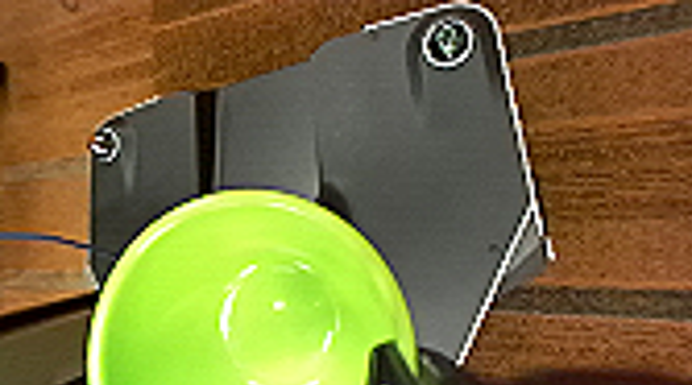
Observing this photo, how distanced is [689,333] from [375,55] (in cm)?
60.7

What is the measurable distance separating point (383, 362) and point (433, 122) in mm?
348

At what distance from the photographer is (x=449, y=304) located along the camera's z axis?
385 millimetres

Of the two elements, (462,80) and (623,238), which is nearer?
(462,80)

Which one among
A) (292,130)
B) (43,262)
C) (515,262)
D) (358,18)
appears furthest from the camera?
(43,262)

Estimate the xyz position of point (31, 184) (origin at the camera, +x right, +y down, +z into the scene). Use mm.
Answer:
(-912, -24, 1086)

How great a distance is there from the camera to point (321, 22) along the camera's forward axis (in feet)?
2.541

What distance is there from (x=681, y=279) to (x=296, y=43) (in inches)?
30.99

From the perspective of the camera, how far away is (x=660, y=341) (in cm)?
55.7

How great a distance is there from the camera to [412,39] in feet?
1.409

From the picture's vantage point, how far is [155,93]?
3.030 ft

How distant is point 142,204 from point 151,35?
1.838 feet

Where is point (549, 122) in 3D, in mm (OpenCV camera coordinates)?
(334, -116, 614)

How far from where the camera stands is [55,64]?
1061 mm

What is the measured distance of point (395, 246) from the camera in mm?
423

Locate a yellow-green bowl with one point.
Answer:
[250,304]

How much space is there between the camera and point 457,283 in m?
0.384

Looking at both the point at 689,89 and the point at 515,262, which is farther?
the point at 689,89
